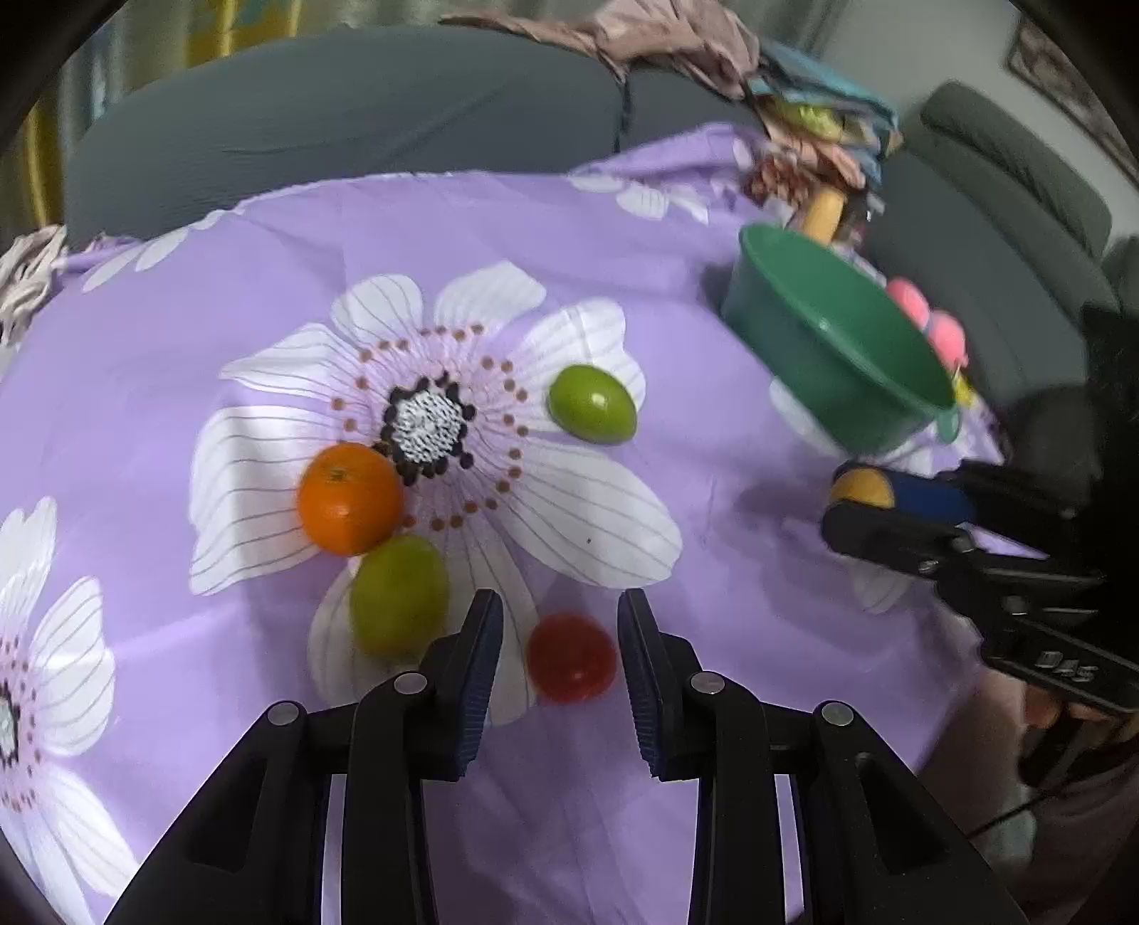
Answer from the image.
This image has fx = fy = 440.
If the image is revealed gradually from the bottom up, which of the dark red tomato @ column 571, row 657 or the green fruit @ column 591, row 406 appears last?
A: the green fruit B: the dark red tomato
A
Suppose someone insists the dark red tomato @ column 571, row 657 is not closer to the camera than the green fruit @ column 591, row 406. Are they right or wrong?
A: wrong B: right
A
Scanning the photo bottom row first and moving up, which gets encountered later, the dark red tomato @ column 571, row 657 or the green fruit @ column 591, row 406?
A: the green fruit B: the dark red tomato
A
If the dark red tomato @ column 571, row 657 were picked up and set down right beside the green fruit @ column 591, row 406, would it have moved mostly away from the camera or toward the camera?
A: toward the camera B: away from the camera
B
